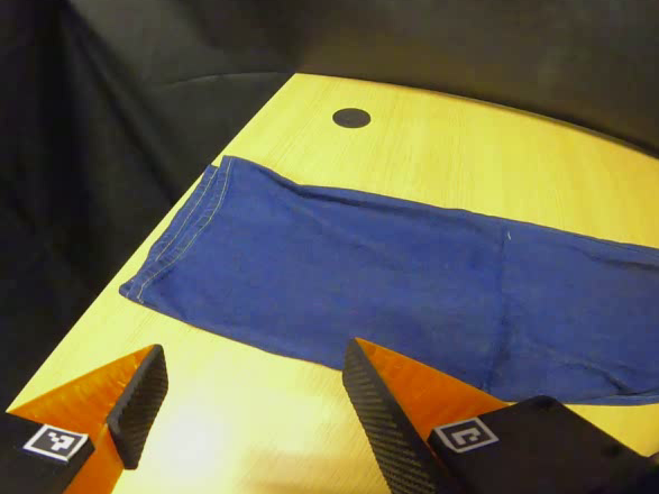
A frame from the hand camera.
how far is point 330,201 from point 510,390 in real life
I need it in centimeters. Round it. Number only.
23

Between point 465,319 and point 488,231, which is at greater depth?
point 488,231

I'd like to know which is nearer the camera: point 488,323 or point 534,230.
point 488,323

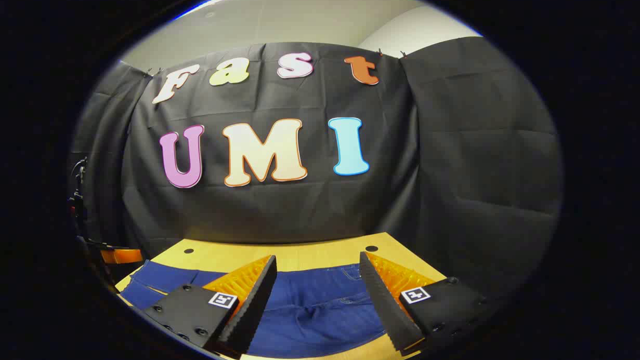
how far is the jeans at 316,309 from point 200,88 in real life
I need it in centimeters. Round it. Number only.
111

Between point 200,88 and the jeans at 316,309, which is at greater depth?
point 200,88

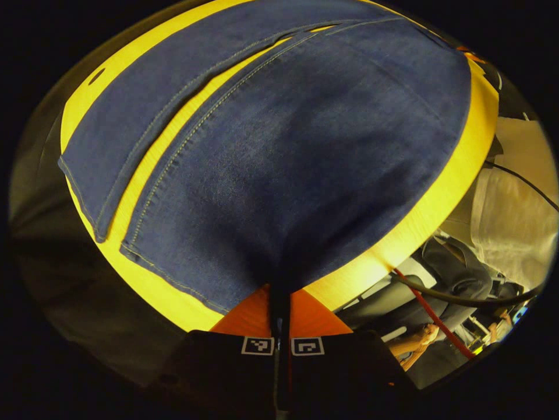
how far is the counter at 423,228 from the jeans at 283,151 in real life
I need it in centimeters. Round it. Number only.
13

